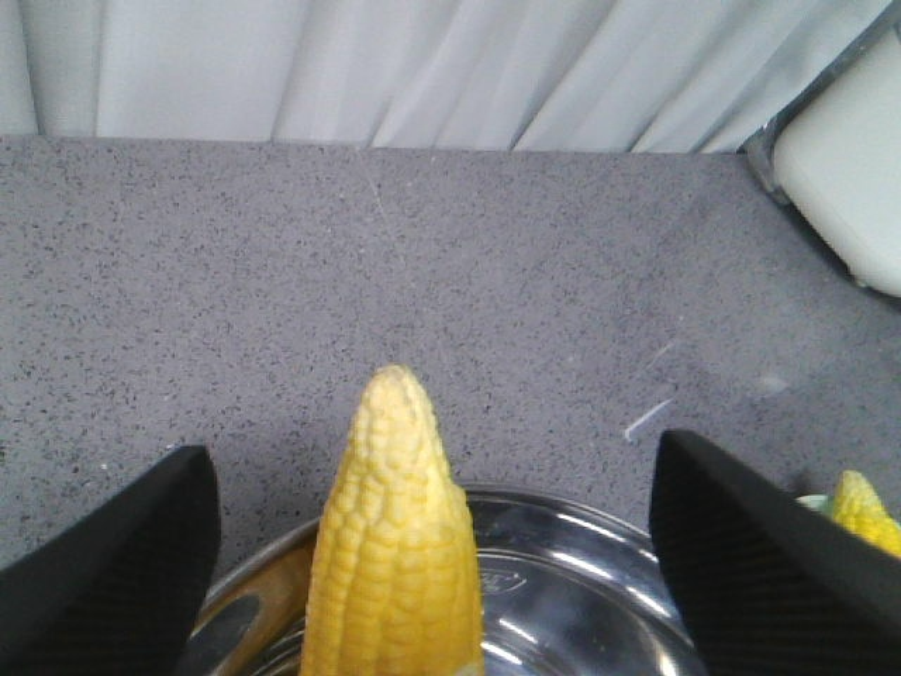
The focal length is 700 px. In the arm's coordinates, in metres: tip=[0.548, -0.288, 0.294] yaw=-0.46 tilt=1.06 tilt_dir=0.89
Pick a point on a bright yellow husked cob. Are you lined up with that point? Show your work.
Bright yellow husked cob: at (396, 595)
Going straight down, the gripper lands at: (359, 551)
Offset right in the picture ~ 0.010 m
Offset up in the picture ~ -0.006 m
Picture right, in the arm's axes = (cos(yaw), sin(yaw)) = (cos(-0.46), sin(-0.46)) = (0.896, -0.444)
Picture up, in the arm's axes = (-sin(yaw), cos(yaw)) = (0.444, 0.896)
Move = offset right * picture right + offset up * picture up = 0.010 * (0.896, -0.444) + (-0.006) * (0.444, 0.896) = (0.006, -0.010) m
New position = tip + move = (0.548, -0.288) + (0.006, -0.010) = (0.554, -0.298) m
Distance to move = sqrt(0.006**2 + (-0.010)**2) = 0.012 m
Lined up (within 0.02 m)? 0.012 < 0.02, so yes
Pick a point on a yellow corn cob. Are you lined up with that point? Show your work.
Yellow corn cob: at (859, 510)
Going straight down, the gripper lands at: (359, 551)
Offset right in the picture ~ 0.329 m
Offset up in the picture ~ 0.099 m
Picture right, in the arm's axes = (cos(yaw), sin(yaw)) = (cos(-0.46), sin(-0.46)) = (0.896, -0.444)
Picture up, in the arm's axes = (-sin(yaw), cos(yaw)) = (0.444, 0.896)
Move = offset right * picture right + offset up * picture up = 0.329 * (0.896, -0.444) + 0.099 * (0.444, 0.896) = (0.339, -0.057) m
New position = tip + move = (0.548, -0.288) + (0.339, -0.057) = (0.887, -0.345) m
Distance to move = sqrt(0.339**2 + (-0.057)**2) = 0.344 m
Lined up (within 0.02 m)? 0.344 >= 0.02, so no
